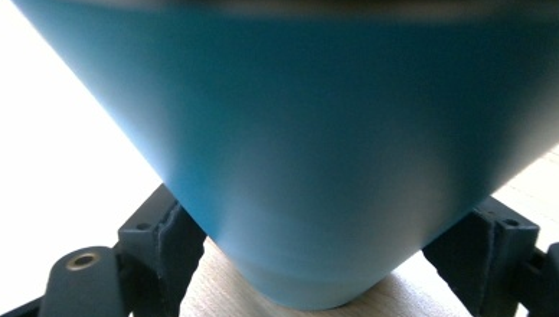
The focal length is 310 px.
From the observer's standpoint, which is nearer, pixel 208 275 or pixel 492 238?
pixel 492 238

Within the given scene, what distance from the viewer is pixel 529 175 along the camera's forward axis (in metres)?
0.139

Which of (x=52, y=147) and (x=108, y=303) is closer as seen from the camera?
(x=108, y=303)

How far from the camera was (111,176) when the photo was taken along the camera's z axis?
149mm

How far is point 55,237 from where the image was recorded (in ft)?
0.429

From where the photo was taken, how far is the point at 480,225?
0.226 feet

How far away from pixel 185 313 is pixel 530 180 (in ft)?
0.508

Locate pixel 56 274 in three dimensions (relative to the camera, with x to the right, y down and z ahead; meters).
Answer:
(-0.041, 0.021, 0.057)

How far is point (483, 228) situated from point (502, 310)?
2.0cm

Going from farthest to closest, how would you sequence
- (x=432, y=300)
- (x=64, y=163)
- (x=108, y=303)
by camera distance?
1. (x=64, y=163)
2. (x=432, y=300)
3. (x=108, y=303)

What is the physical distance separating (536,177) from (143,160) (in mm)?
183

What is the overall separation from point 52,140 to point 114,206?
6.1 cm

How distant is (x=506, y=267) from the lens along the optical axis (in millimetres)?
66

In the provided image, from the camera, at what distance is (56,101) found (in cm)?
18.3

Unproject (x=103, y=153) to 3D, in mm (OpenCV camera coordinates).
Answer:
(-89, -3, 157)

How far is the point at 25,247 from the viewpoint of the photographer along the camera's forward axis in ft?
0.422

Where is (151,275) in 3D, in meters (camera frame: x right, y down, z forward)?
(-0.027, 0.025, 0.067)

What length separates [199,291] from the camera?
0.115 metres

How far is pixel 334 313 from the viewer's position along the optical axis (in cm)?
10.9

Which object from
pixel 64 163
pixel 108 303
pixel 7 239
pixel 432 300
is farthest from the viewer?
pixel 64 163

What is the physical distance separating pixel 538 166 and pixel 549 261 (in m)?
0.106

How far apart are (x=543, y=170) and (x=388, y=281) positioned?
93 mm

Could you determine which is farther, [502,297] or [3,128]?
[3,128]
